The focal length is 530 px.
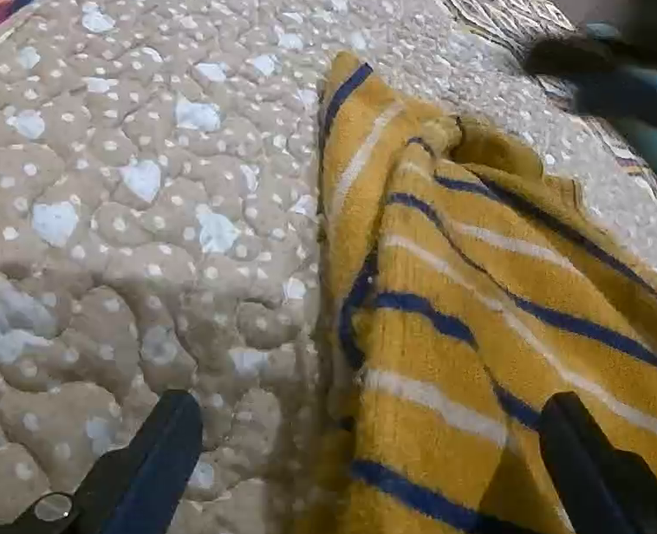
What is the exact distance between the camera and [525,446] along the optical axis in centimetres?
11.5

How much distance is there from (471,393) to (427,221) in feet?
0.179

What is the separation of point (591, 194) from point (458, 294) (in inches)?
13.24

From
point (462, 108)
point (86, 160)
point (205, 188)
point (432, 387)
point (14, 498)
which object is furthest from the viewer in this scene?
point (462, 108)

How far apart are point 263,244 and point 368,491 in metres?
0.087

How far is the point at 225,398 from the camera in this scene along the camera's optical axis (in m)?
0.124

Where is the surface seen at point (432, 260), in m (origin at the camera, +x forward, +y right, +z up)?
(0.134, 0.026, 0.002)

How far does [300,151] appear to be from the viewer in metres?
0.196

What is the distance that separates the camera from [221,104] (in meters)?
0.184

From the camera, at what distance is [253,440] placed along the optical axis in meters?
0.121

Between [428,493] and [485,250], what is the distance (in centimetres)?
9.3

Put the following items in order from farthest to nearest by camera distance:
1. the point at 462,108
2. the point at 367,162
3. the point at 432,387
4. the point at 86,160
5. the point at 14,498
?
the point at 462,108 > the point at 367,162 > the point at 86,160 > the point at 432,387 > the point at 14,498

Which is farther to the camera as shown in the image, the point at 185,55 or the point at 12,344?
the point at 185,55

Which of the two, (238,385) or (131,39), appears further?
(131,39)

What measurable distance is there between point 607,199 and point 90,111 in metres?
0.426

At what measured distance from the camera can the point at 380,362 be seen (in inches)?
4.23

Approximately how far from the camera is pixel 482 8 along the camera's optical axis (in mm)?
649

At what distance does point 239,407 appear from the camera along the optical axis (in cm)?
12.4

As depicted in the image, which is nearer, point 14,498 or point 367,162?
point 14,498

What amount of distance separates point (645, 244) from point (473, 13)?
345mm

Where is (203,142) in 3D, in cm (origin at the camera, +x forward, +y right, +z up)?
(16.6, -4.1, 4.0)

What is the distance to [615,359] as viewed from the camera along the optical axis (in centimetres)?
16.3

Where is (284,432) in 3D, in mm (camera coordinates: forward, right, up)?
(128, -11, -41)
